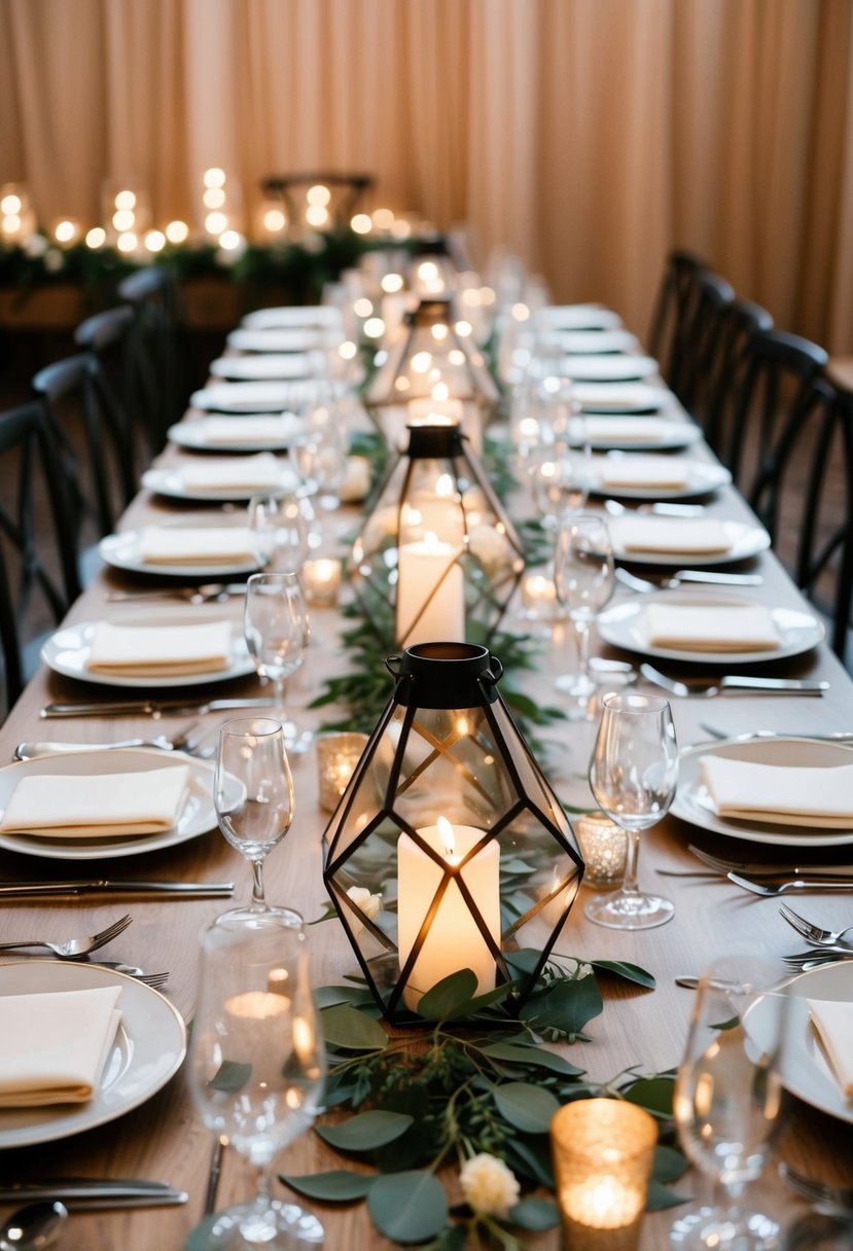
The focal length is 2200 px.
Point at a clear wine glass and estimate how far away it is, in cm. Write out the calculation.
Location: (633, 798)
Edges: (628, 928), (636, 695)
Size in pixels = √((636 - 628)² + (928 - 695)²) = 233 px
Real size ≈ 19.9 cm
Distance = focal length · real size / size in pixels = 2200 · 19.9 / 233 = 187.9 cm
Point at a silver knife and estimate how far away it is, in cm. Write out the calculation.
Location: (149, 708)
Edges: (39, 713), (272, 704)
Size in pixels = √((272 - 39)² + (713 - 704)²) = 233 px
Real size ≈ 25.0 cm
Distance = focal length · real size / size in pixels = 2200 · 25.0 / 233 = 236.1 cm
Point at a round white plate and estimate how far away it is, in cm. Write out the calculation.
Location: (633, 630)
Edges: (598, 621), (823, 635)
Size in pixels = √((823 - 598)² + (635 - 621)²) = 225 px
Real size ≈ 26.1 cm
Distance = focal length · real size / size in pixels = 2200 · 26.1 / 225 = 255.2 cm
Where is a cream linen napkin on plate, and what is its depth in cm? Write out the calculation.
Location: (161, 649)
Edges: (89, 650), (230, 647)
Size in pixels = √((230 - 89)² + (650 - 647)²) = 141 px
Real size ≈ 15.8 cm
Distance = focal length · real size / size in pixels = 2200 · 15.8 / 141 = 246.5 cm
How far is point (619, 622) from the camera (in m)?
2.562
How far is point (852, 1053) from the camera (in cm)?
167.6
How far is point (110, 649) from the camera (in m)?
2.456
